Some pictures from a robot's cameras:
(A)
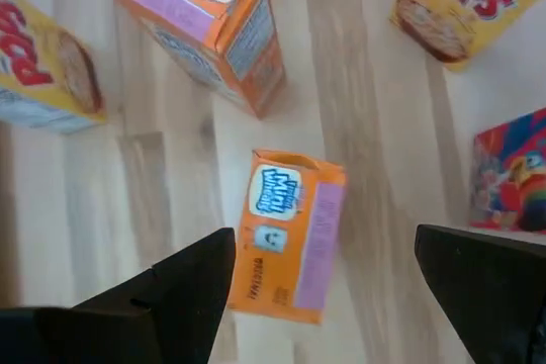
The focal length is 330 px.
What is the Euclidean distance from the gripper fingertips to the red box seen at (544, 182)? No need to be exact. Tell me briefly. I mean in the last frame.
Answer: Close to 6 inches.
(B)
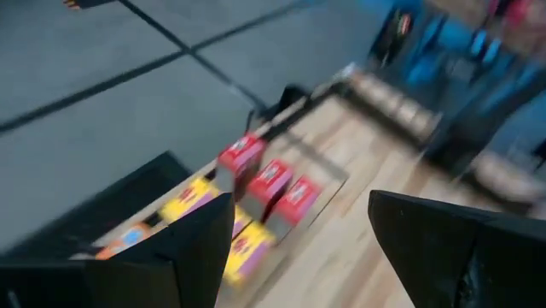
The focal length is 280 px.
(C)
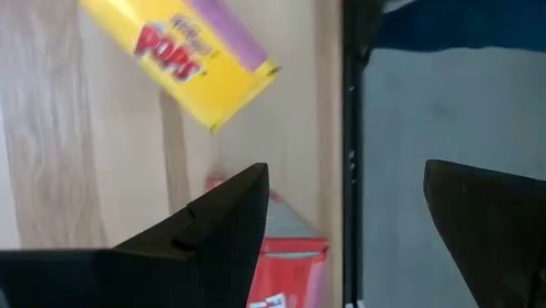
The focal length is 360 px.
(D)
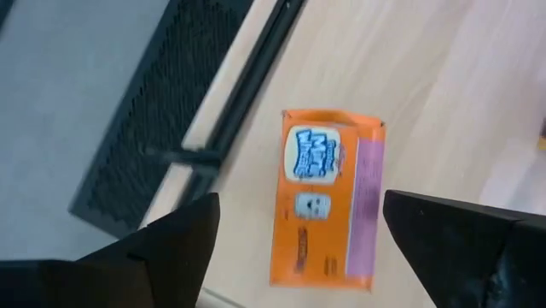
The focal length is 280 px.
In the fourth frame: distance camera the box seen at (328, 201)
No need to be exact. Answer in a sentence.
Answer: I'd say 4 inches.
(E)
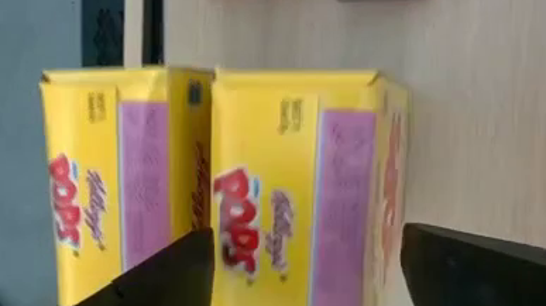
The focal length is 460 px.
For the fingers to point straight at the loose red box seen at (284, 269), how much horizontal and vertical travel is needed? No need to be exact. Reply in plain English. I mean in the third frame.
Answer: 1 inch to the left and 3 inches down to line up with the loose red box seen at (284, 269).
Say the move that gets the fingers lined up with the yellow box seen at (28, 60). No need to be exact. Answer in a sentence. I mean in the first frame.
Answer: Go 7 inches to the left and 2 inches up.
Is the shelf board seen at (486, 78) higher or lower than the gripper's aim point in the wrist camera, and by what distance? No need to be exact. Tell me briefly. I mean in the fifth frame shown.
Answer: 1 inch up in the wrist view.
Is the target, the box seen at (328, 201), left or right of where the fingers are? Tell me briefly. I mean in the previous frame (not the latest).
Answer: The box seen at (328, 201)? right.
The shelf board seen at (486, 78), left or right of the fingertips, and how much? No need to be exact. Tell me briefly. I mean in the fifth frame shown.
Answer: Should be 3 inches to the right.
